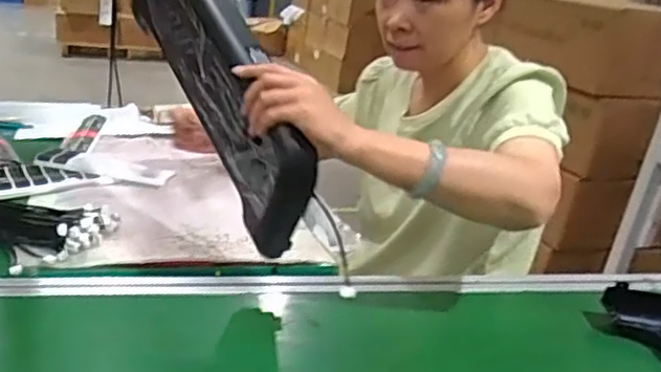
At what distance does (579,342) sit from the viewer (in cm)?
85.0

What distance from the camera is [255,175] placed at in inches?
30.92

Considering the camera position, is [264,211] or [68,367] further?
[264,211]

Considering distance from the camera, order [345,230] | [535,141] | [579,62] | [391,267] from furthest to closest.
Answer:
1. [579,62]
2. [345,230]
3. [391,267]
4. [535,141]

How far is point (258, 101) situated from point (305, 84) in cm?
5.6

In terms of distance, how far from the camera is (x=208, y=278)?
33.46 inches

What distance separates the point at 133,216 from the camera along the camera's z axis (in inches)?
37.57

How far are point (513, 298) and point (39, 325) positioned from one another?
597 millimetres

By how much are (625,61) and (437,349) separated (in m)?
1.605

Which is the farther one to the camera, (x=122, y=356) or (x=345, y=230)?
(x=345, y=230)

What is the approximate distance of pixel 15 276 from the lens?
2.527ft

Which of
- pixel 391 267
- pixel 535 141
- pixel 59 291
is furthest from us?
pixel 391 267

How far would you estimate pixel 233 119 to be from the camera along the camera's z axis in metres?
0.813

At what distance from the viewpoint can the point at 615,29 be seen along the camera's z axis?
6.883 feet

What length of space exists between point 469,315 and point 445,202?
0.159 metres

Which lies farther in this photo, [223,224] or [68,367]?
[223,224]

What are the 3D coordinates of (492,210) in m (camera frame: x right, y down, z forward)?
(0.174, 0.028, 0.782)

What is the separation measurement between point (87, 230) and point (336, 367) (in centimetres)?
38.0

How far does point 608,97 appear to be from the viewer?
7.118 feet

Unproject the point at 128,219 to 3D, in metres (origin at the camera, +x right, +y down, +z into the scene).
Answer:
(-0.292, 0.047, 0.948)

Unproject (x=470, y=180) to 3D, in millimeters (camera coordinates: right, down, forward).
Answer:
(150, -4, 781)

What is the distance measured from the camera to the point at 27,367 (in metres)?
0.646

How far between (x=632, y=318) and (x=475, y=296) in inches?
7.29
